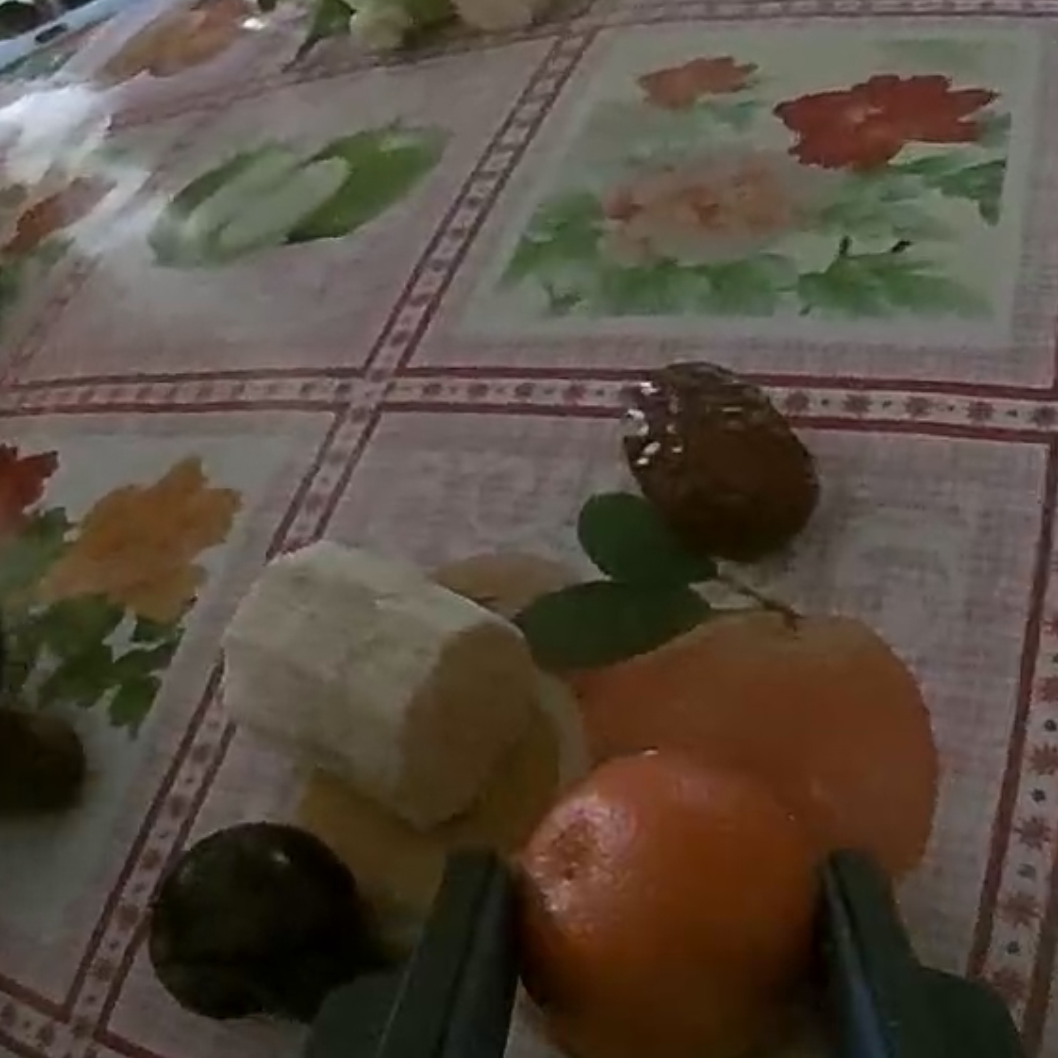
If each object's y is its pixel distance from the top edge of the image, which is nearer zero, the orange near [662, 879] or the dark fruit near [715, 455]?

the dark fruit

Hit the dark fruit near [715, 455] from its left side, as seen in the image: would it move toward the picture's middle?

no

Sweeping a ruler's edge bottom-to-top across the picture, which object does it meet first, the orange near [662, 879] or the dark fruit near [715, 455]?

the orange

